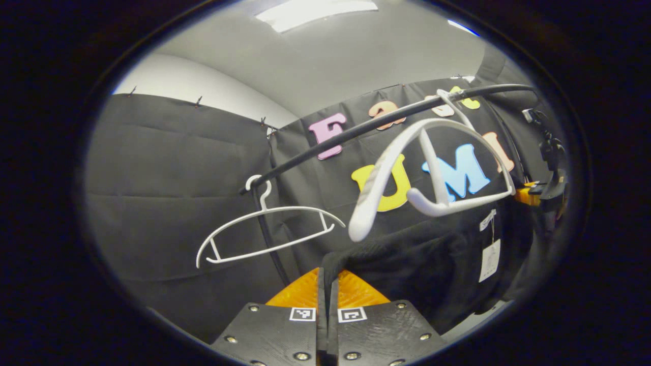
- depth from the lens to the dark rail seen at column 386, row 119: 240 mm
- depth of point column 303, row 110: 2556 mm
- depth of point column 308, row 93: 2177 mm
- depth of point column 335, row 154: 1012 mm
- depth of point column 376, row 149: 906 mm
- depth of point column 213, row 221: 611 mm
